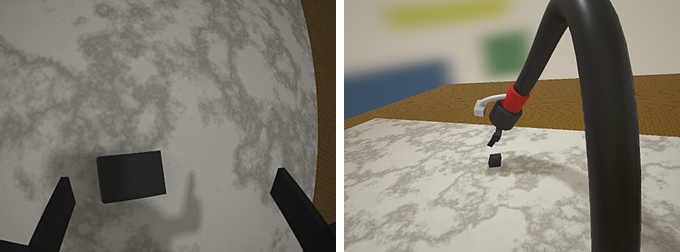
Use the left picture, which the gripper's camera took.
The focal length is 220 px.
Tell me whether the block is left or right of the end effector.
left
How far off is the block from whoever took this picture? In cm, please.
17.9
